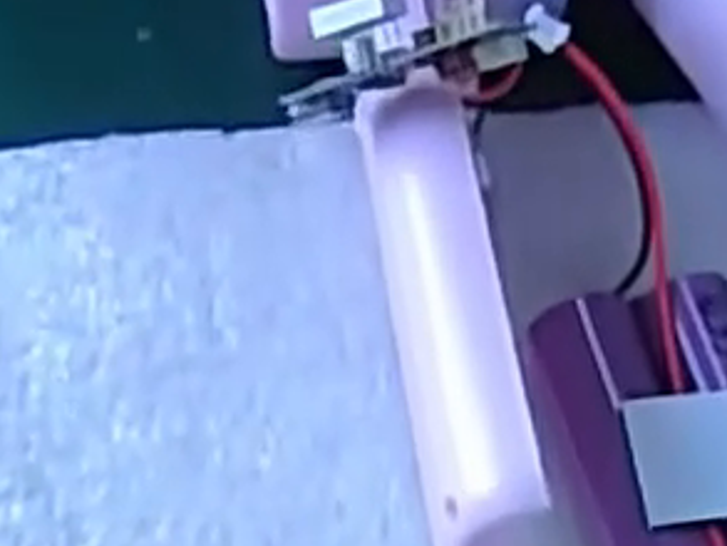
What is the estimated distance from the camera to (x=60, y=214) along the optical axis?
31.6 centimetres

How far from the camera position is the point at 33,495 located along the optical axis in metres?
0.29

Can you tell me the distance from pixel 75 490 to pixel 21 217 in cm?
5.4

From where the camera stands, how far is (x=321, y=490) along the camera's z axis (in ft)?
0.95

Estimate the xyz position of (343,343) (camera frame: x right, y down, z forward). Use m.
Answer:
(-0.003, 0.012, 0.300)

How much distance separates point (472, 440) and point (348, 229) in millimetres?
78

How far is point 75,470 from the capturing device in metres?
0.29

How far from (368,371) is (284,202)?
4.0 cm

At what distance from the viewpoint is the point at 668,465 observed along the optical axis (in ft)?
0.89

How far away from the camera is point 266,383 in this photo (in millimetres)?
299

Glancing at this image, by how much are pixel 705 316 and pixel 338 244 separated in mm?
65

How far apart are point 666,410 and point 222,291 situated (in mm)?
80

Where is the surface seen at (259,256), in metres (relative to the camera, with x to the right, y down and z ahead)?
(-0.018, -0.003, 0.312)

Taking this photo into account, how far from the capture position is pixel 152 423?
0.30m

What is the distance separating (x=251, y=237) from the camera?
0.31 m

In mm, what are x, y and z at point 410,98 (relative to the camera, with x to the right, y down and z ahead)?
(7, -27, 275)

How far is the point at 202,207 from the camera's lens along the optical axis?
0.32 metres
